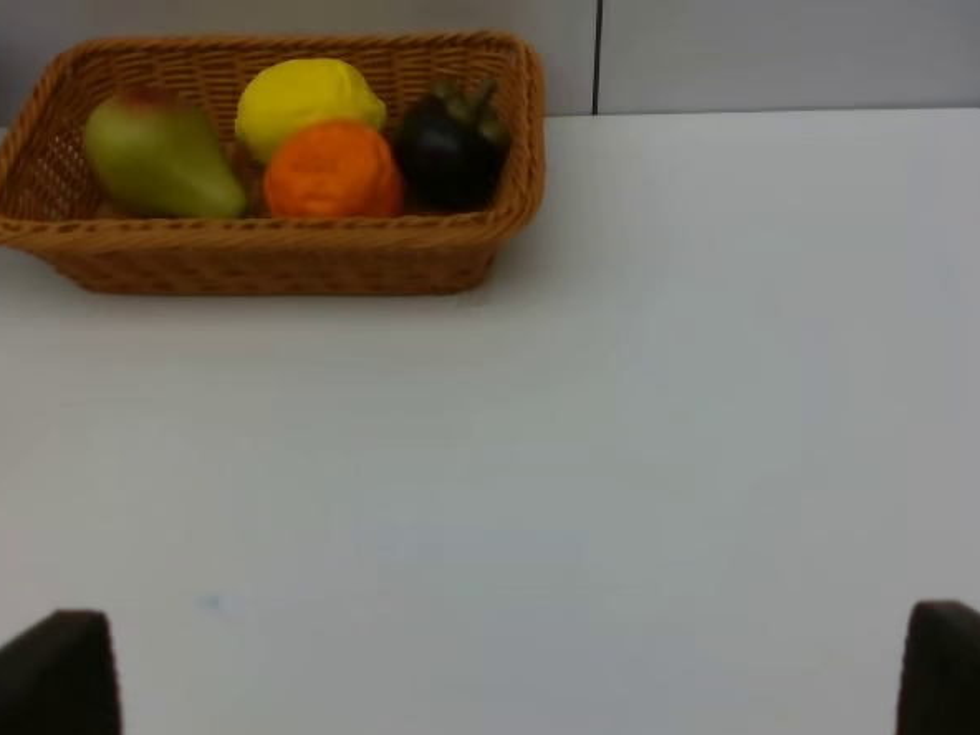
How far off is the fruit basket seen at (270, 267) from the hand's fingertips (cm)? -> 44
